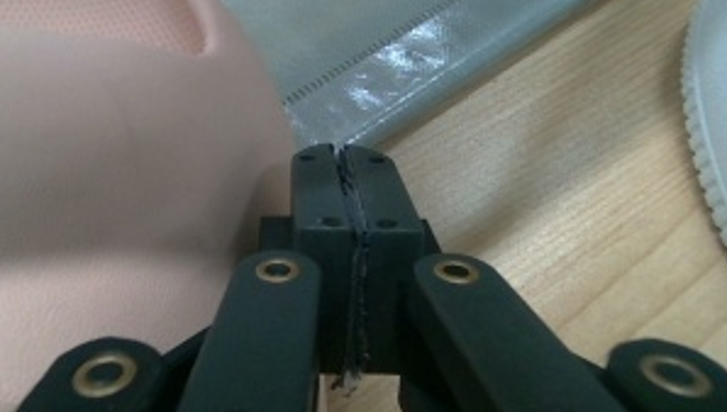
the camera and point (157, 132) less than 1.9 inches apart? Format: JSON
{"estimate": false}
How far is point (679, 35) to point (635, 240), in inches? Format: JSON
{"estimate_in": 3.0}
Is point (384, 208) further away from the camera than point (679, 35)? Format: JSON
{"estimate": false}
Work out how far point (581, 201) is from the camera's viewpoint. Answer in inches. Format: JSON
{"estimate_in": 6.0}
distance from camera to point (42, 118), in inches? Format: JSON
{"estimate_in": 3.0}
